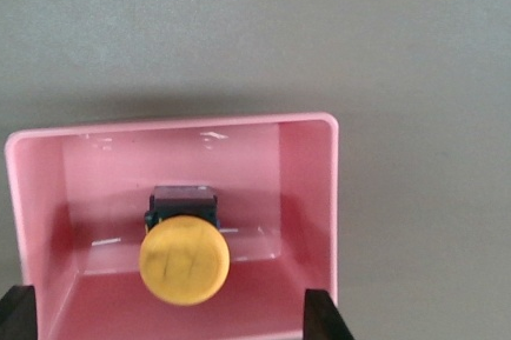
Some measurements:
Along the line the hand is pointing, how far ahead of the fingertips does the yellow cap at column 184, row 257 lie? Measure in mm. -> 30
